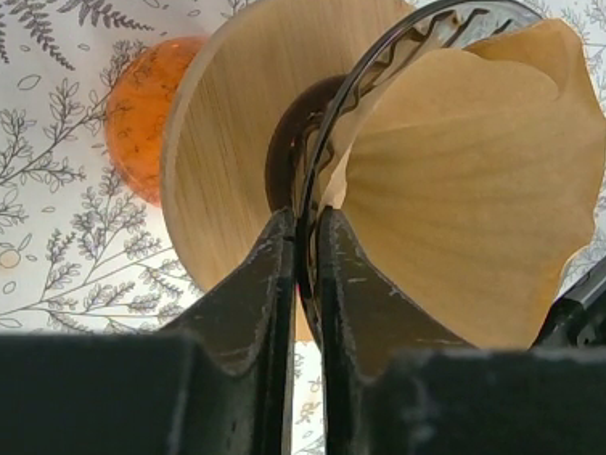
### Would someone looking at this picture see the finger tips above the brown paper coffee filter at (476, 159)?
no

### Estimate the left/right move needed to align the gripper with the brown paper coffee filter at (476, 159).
right by 4.9 cm

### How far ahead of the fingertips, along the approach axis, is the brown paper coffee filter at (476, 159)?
approx. 3.4 cm

